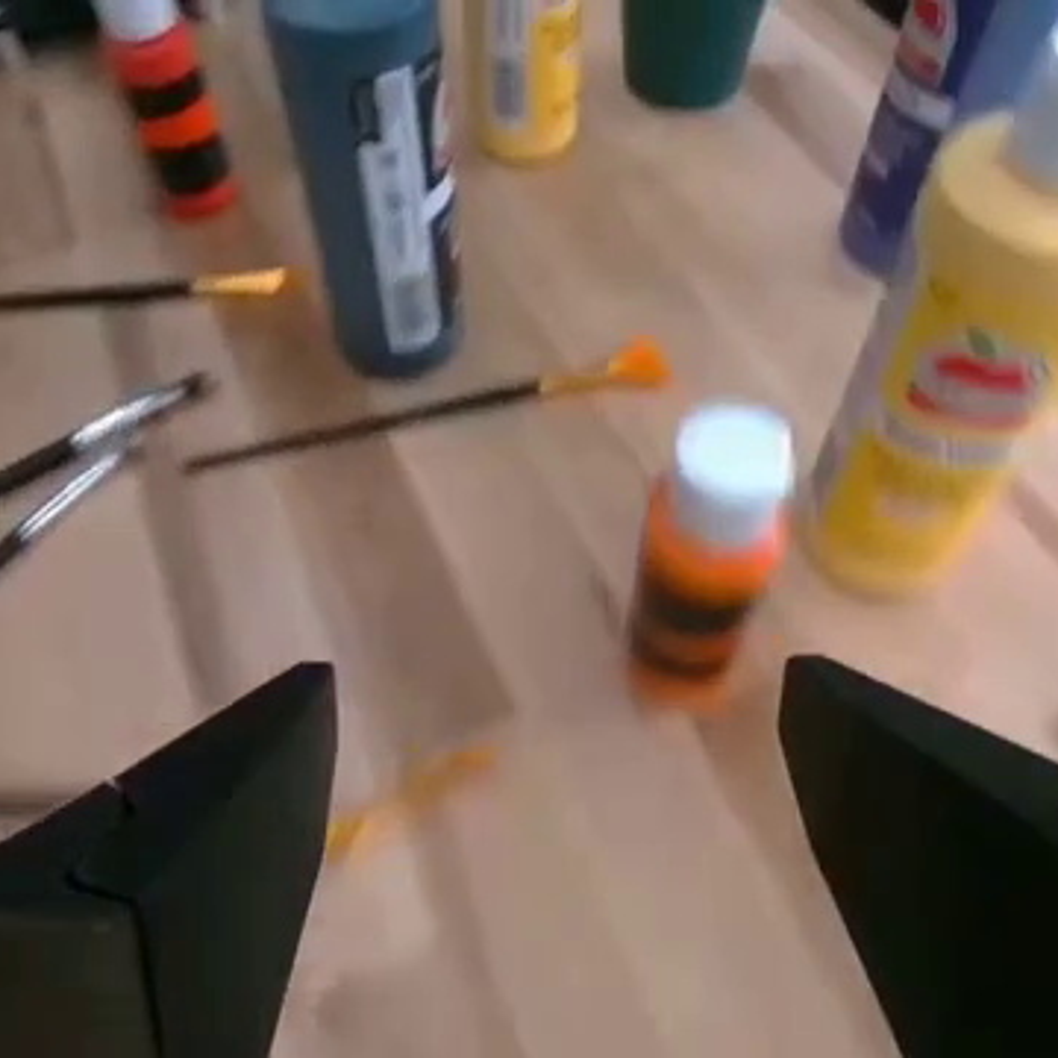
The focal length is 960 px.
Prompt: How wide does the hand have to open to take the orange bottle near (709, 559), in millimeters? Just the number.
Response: 32

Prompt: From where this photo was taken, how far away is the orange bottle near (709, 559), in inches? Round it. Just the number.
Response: 9

